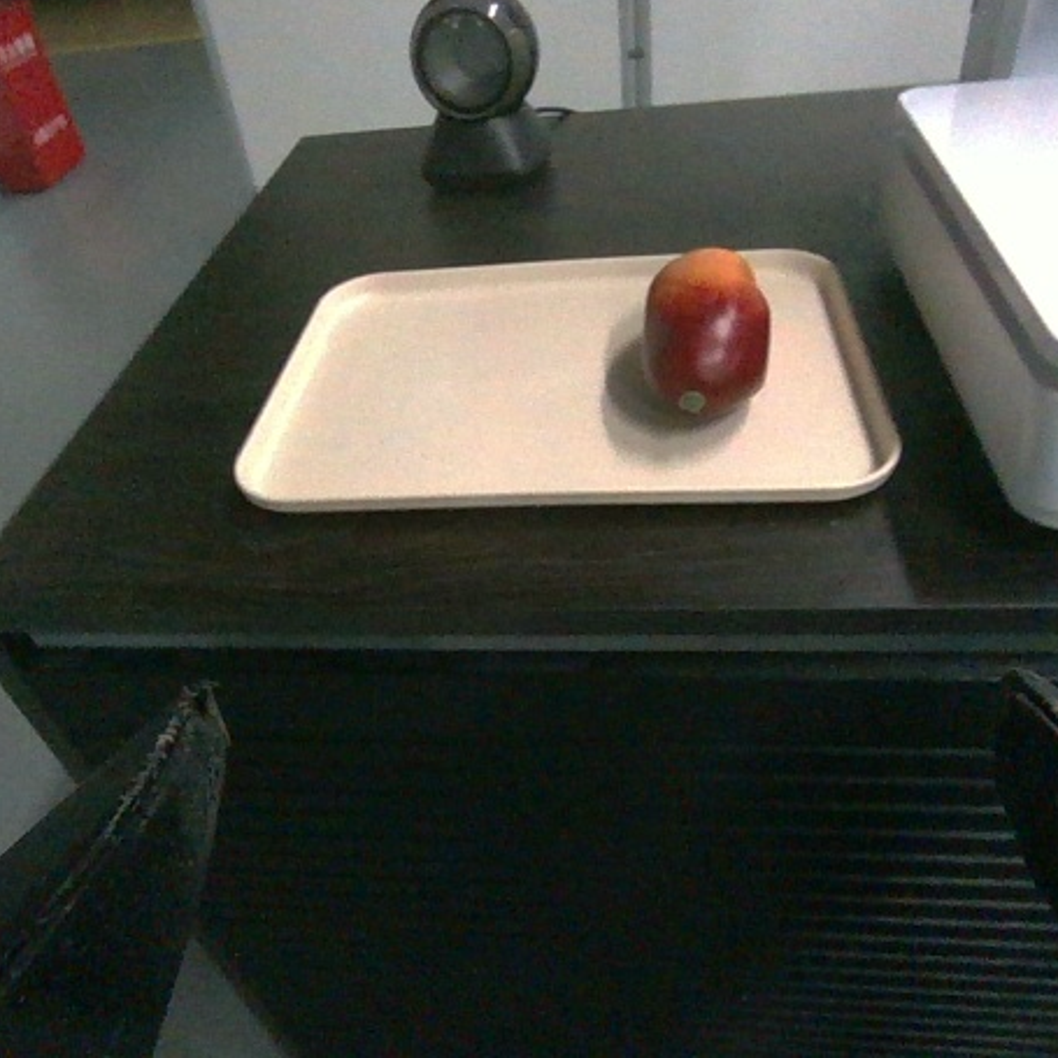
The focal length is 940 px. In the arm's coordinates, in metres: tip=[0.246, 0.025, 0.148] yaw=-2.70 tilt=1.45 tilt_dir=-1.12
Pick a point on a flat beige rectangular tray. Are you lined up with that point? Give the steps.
Flat beige rectangular tray: pixel (449, 387)
Where the gripper would land if lowered straight down: below the image
Offset right in the image ≈ -0.064 m
Offset up in the image ≈ 0.377 m
Image right, in the arm's axes = (cos(yaw), sin(yaw)) = (cos(-2.70), sin(-2.70)) = (-0.904, -0.427)
Image up, in the arm's axes = (-sin(yaw), cos(yaw)) = (0.427, -0.904)
Move = offset right * image right + offset up * image up = -0.064 * (-0.904, -0.427) + 0.377 * (0.427, -0.904) = (0.219, -0.313) m
New position = tip + move = (0.246, 0.025) + (0.219, -0.313) = (0.465, -0.288) m
Length of the move = sqrt(0.219^2 + (-0.313)^2) = 0.382 m
Lined up (within 0.02 m)? 0.382 >= 0.02, so no
